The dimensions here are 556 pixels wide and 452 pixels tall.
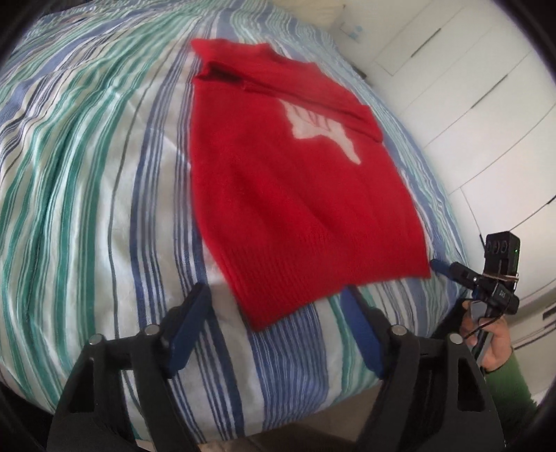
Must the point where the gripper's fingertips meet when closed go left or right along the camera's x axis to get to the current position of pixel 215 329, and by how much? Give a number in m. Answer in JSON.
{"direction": "left", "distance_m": 0.031}

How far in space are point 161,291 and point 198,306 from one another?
0.083 feet

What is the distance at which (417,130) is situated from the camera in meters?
1.19

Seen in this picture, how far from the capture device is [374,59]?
1.46 m

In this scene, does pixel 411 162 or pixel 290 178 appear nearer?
pixel 290 178

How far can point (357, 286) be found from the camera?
166 millimetres

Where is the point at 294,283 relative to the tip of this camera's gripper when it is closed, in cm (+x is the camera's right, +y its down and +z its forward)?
(1.3, -0.1, 0.6)

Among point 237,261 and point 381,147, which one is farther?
point 381,147

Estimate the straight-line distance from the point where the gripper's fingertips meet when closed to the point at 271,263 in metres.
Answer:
0.01

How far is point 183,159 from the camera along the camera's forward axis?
14.3 centimetres

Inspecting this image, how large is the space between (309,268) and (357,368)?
0.09 metres

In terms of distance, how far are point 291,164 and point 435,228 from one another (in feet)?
1.20

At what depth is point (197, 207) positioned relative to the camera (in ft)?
0.43

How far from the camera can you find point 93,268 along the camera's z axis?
83mm

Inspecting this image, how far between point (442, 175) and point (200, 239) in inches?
59.38

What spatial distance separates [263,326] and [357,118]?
1.338 feet

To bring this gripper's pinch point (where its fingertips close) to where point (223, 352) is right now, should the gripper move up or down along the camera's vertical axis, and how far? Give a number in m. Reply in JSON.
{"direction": "down", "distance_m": 0.030}

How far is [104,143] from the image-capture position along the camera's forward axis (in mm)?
112

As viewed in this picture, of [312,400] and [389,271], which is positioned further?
[389,271]

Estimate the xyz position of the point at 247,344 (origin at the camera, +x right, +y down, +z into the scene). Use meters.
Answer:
(-0.015, 0.063, 0.108)

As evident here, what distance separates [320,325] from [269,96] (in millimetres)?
272

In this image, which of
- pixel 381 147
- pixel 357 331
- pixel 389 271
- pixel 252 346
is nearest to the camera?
pixel 357 331

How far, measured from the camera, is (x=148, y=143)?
0.434 ft

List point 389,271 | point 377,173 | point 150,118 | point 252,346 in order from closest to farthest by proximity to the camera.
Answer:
point 252,346 → point 150,118 → point 389,271 → point 377,173

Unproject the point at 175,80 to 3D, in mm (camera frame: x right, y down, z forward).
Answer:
(-114, -172, 183)

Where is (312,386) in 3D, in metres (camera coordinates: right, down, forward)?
(0.026, 0.107, 0.117)

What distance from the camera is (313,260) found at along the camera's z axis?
0.15 m
